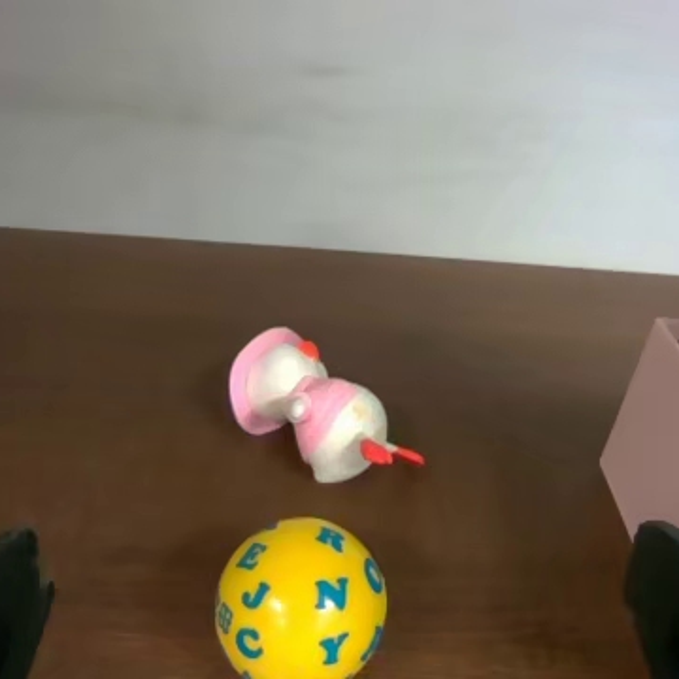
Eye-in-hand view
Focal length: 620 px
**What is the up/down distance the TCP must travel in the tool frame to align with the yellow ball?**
Down 0.109 m

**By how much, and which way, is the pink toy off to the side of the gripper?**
Left 0.033 m

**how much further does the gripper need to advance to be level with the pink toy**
Approximately 0.231 m

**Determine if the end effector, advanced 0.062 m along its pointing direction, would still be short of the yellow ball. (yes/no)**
Yes

